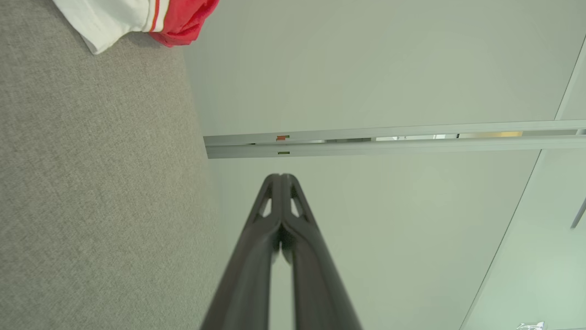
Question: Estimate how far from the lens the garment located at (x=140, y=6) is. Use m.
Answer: approx. 0.184 metres

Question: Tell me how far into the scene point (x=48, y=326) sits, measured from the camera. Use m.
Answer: approx. 0.145 metres

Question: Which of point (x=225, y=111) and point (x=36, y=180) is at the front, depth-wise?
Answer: point (x=36, y=180)

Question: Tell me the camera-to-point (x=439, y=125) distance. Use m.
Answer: approx. 0.742 metres

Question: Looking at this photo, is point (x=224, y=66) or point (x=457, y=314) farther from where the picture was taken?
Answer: point (x=457, y=314)

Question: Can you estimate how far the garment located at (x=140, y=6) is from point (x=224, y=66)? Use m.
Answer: approx. 0.505 metres

